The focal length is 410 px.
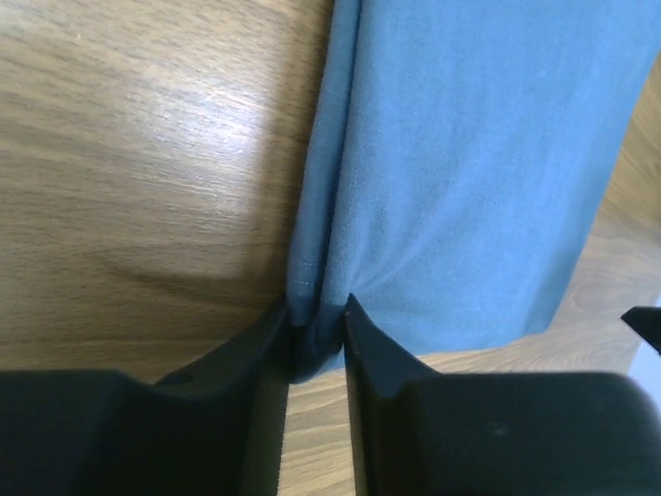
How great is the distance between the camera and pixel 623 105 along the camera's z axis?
10.00 inches

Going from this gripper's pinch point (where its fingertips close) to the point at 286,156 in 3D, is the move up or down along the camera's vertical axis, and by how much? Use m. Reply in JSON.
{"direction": "up", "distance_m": 0.049}

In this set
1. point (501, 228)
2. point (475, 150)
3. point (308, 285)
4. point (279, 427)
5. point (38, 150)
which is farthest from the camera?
point (501, 228)

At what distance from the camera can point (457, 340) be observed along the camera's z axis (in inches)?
8.54

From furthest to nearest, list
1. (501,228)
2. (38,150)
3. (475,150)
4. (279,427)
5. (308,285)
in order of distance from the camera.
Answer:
1. (501,228)
2. (475,150)
3. (308,285)
4. (279,427)
5. (38,150)

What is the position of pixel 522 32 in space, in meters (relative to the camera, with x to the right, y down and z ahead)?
(0.078, -0.092, 0.166)

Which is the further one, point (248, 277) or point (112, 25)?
point (248, 277)

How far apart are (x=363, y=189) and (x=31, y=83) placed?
92 mm

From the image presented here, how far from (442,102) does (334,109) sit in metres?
0.047

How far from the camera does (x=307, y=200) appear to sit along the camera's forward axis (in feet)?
0.438

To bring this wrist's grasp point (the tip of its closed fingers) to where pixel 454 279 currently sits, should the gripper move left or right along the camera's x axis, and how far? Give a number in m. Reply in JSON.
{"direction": "right", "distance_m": 0.064}

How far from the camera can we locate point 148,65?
103 mm

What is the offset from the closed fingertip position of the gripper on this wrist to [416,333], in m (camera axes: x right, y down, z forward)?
(0.045, 0.021, 0.041)

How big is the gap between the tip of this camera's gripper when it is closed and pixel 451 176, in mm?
74

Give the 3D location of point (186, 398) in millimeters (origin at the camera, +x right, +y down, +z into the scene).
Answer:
(-17, 16, 46)

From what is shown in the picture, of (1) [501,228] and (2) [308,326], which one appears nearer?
(2) [308,326]

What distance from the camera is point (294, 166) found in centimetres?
13.9

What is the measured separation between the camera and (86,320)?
0.367ft

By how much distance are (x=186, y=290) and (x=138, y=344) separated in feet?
0.070

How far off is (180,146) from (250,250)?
0.041 meters

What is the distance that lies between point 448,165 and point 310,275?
0.244 ft

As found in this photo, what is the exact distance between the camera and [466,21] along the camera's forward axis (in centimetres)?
14.4

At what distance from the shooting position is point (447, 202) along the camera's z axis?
0.169 metres

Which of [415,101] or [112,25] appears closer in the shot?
[112,25]

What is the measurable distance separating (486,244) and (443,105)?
0.079m

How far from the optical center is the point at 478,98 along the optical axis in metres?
0.162

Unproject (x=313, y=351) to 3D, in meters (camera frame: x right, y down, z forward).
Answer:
(-0.007, 0.034, 0.140)
